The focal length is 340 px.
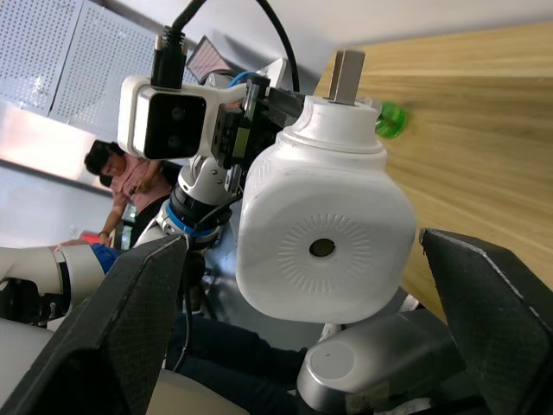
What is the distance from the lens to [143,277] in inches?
2.85

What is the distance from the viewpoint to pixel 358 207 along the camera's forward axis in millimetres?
93

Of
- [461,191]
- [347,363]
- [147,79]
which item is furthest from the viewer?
[347,363]

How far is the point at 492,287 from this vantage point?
0.070 meters

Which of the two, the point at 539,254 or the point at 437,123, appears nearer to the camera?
the point at 539,254

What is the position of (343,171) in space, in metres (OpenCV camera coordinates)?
(0.018, -0.010, 0.092)

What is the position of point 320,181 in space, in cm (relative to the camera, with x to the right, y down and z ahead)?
(1.2, -0.7, 9.0)

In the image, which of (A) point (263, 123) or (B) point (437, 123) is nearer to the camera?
(A) point (263, 123)

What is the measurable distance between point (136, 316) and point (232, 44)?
1.018 m

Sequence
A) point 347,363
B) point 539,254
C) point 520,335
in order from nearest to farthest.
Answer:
point 520,335
point 539,254
point 347,363

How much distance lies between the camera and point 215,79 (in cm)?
27.7

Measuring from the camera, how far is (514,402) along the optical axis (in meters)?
0.066

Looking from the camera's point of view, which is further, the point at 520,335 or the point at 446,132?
the point at 446,132

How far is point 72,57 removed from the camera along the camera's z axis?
1.096m

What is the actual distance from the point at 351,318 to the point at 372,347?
0.377 meters

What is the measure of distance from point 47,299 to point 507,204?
16.61 inches

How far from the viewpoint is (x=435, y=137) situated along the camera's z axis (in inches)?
15.32

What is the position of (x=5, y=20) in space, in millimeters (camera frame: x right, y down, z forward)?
(-831, -570, 1015)

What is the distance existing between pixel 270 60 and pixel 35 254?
78.9cm

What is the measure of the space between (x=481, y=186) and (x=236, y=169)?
249 millimetres

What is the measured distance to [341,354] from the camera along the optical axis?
0.444 metres

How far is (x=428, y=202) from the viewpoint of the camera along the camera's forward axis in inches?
14.68

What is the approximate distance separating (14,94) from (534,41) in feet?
4.465
